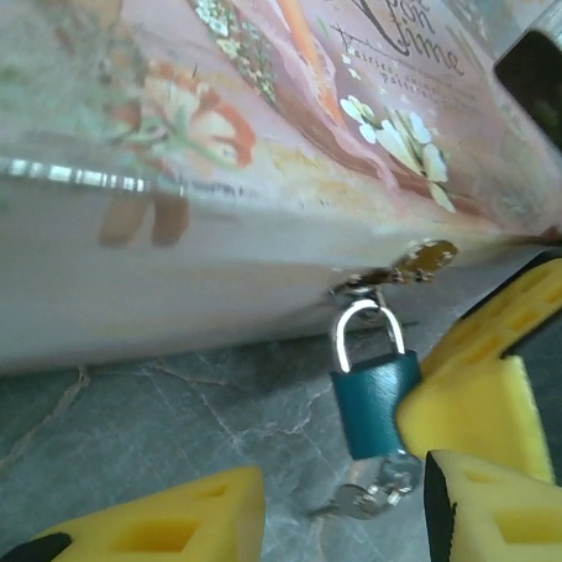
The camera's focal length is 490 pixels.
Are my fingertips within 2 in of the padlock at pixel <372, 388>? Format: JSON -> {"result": true}
